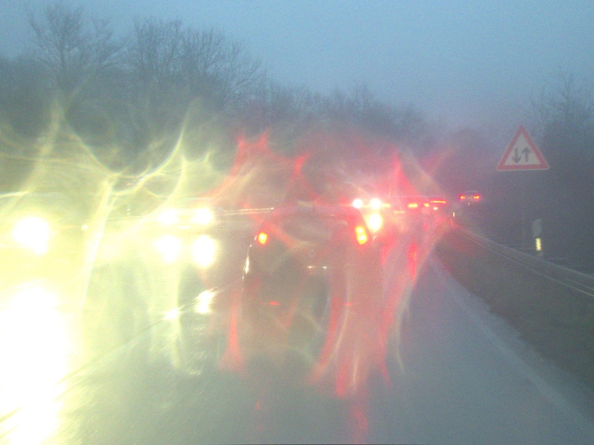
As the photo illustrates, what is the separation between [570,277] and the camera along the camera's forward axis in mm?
17773

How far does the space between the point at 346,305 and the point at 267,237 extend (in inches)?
46.1

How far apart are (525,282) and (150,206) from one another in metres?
35.7

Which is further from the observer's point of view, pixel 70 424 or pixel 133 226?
pixel 133 226

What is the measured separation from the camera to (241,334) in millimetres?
13534

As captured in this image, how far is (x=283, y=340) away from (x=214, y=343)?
74cm

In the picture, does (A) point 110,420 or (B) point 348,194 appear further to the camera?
(B) point 348,194

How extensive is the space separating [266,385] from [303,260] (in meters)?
1.39

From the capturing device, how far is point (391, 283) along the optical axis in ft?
44.9

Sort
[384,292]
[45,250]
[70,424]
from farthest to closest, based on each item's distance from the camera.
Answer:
[45,250] → [384,292] → [70,424]

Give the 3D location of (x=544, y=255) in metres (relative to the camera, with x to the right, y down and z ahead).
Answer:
(3.49, 0.46, 17.93)

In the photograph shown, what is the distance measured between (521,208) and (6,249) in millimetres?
11257

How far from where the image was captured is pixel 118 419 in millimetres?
8548

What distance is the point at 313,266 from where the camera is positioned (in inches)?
541

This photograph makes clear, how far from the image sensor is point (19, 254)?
26094 millimetres

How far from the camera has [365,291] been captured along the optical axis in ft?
45.1

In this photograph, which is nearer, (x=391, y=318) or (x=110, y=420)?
(x=110, y=420)

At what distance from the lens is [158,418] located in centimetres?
861

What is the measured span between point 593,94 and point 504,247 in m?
2.75

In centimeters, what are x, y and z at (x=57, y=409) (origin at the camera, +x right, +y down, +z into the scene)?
(-169, 131, 900)

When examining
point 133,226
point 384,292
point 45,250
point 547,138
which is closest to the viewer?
point 384,292

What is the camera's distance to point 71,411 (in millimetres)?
8966

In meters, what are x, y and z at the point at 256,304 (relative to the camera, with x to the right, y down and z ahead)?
(-0.43, 0.88, 13.76)
